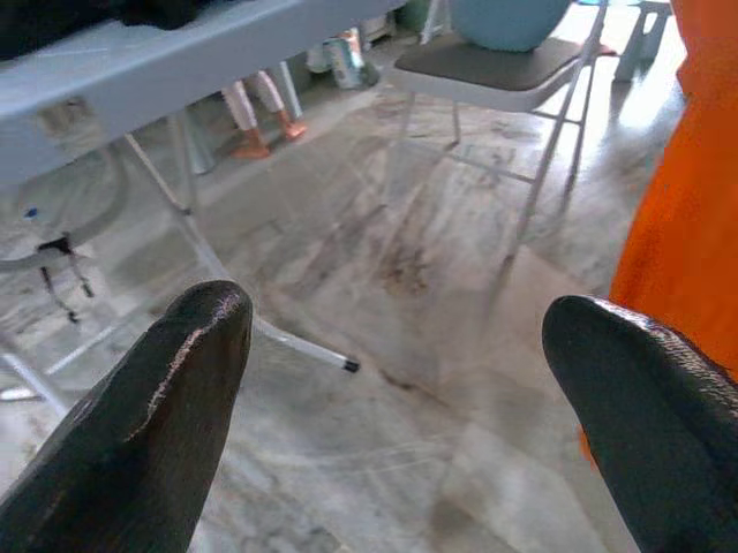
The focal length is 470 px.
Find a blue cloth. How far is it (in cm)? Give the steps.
Pixel: (516, 25)
Edge pixels: (453, 25), (555, 25)
Span in pixels = 555 - 453 = 102 px
True span ≈ 23.3 cm
Distance from the camera = focal length · true span / span in pixels = 470 · 23.3 / 102 = 107.4 cm
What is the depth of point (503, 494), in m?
0.82
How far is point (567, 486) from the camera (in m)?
0.81
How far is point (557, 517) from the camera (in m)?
0.79
